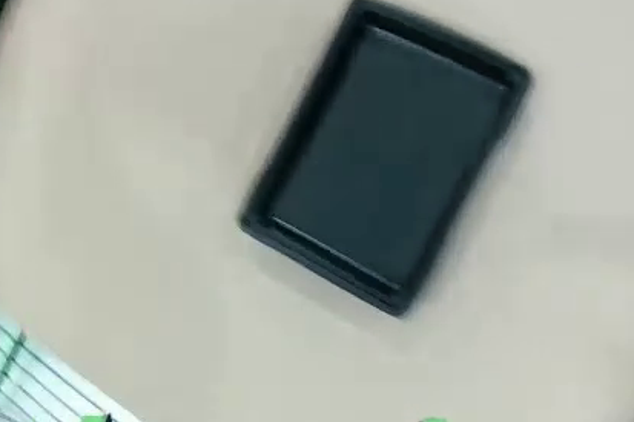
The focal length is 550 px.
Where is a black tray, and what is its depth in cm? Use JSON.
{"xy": [407, 105], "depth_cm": 36.8}
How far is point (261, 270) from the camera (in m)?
0.421
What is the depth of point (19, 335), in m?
0.706
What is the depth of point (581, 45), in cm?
31.5
